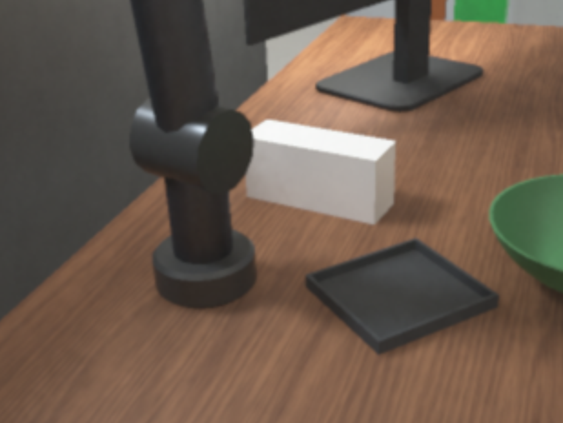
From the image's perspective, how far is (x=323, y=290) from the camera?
0.663 metres

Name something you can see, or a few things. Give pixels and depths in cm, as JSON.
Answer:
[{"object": "tray", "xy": [399, 294], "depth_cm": 67.1}, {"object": "block", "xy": [323, 170], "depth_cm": 79.0}]

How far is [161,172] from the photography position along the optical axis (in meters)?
0.636

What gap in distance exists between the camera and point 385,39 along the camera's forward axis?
1.371 meters

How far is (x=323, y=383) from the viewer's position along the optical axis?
0.578 m

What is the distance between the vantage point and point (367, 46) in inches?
52.61

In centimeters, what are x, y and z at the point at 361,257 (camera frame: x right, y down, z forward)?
(7.2, 4.2, 70.7)

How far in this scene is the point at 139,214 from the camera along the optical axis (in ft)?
2.719

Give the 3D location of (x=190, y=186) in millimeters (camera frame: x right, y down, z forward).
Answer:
(-73, -20, 633)

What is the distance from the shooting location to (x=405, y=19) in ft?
3.569

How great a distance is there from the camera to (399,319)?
639mm
